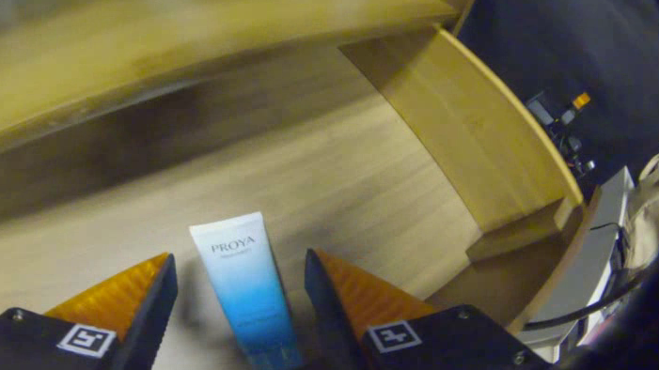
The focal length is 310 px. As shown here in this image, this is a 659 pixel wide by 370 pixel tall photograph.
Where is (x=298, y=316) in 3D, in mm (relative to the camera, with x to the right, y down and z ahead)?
(-15, 103, 191)

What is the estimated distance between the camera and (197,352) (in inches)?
6.55

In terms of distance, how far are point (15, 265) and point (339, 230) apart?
25.8 cm

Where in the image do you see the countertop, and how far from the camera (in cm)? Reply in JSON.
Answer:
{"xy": [124, 38], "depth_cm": 10.9}

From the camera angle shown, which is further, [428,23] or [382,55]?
[382,55]

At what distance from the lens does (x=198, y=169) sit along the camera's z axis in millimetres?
211

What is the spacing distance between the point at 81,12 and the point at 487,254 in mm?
346

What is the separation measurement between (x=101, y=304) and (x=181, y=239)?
4.36 inches

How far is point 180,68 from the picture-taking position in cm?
11.0

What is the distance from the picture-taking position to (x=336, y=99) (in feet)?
0.880

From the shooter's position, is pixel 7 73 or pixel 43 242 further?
pixel 43 242

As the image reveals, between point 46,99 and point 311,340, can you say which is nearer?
point 46,99

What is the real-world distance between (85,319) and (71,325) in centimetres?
1.2

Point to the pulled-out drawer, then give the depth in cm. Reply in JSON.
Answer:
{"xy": [86, 208], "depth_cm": 17.5}

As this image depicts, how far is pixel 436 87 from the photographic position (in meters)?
0.225

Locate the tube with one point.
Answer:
[246,291]

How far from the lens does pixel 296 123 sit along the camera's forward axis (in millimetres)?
248

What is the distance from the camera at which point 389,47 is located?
0.795ft

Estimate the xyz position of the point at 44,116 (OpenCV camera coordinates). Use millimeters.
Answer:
(-114, -29, 83)

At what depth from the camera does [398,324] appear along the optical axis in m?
0.086
